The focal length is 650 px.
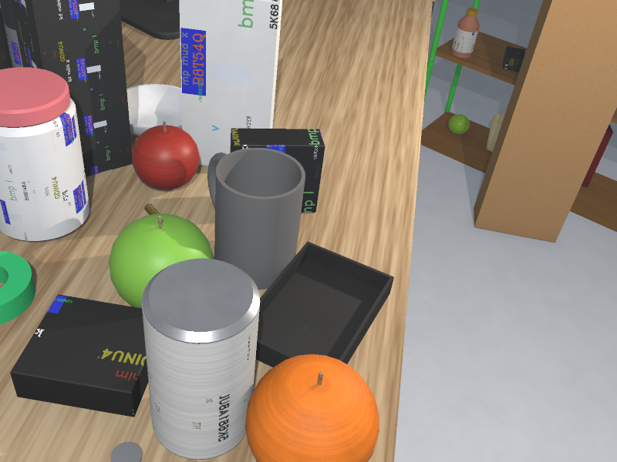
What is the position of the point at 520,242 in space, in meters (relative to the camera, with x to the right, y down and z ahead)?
(0.594, 0.031, 1.820)

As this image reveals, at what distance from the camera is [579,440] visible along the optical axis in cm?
133.2

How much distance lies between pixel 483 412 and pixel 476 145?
1071mm

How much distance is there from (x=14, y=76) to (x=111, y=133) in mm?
122

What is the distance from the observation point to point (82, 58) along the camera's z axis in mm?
566

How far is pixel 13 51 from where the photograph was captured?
63.2 cm

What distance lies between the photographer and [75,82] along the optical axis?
1.889 ft

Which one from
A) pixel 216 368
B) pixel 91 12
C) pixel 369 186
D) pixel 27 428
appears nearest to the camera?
pixel 216 368

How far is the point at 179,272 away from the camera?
377 millimetres

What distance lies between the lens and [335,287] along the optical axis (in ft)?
1.810

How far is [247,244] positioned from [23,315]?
17.9 cm

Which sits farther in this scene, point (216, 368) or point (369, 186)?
point (369, 186)

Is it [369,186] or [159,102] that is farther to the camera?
[159,102]

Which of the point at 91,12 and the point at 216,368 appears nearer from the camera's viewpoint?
the point at 216,368

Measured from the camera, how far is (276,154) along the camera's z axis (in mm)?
535

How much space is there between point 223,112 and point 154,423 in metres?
0.323

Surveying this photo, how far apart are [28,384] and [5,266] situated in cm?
11.9

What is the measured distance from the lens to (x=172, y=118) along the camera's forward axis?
733mm

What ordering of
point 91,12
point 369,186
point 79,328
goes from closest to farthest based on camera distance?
point 79,328
point 91,12
point 369,186

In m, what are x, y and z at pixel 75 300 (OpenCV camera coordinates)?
(-0.171, 0.051, 0.477)

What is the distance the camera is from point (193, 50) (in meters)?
0.595

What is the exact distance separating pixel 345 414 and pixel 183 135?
33.9cm

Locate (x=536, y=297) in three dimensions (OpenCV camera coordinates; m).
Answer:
(0.578, 0.169, 1.651)
